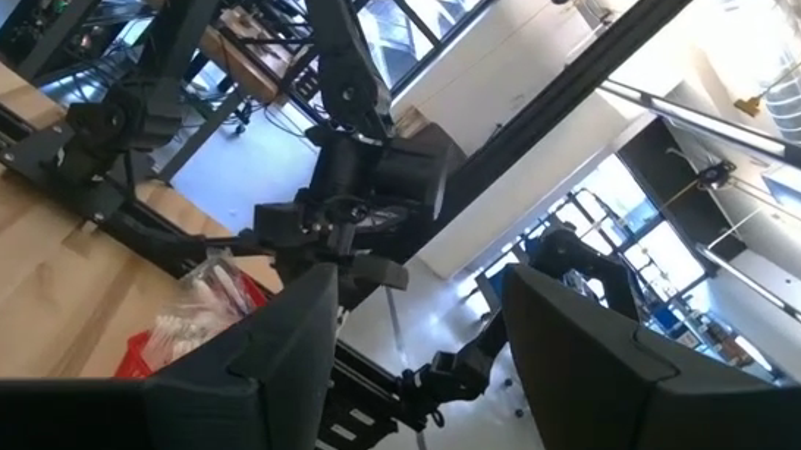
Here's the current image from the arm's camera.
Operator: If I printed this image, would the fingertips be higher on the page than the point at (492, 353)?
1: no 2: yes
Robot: 2: yes
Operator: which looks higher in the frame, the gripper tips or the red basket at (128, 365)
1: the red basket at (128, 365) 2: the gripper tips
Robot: 2: the gripper tips
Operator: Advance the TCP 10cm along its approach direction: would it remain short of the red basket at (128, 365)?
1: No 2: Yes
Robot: 2: Yes
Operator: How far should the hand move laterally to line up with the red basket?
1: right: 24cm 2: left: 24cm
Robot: 2: left: 24cm
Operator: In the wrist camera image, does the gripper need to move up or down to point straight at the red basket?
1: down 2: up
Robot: 1: down
